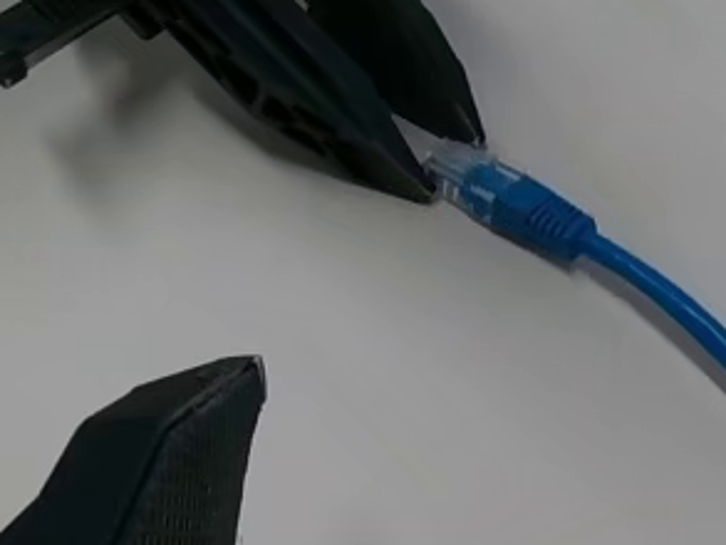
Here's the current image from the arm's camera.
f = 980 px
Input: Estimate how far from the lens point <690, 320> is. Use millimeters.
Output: 182 millimeters
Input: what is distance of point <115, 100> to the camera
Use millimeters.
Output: 224 millimeters
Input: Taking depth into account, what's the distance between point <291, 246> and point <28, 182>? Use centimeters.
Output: 5.7 centimeters
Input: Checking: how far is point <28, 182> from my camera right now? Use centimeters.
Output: 21.0 centimeters
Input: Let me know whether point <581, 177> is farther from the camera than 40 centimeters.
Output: No
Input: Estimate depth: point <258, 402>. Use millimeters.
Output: 106 millimeters
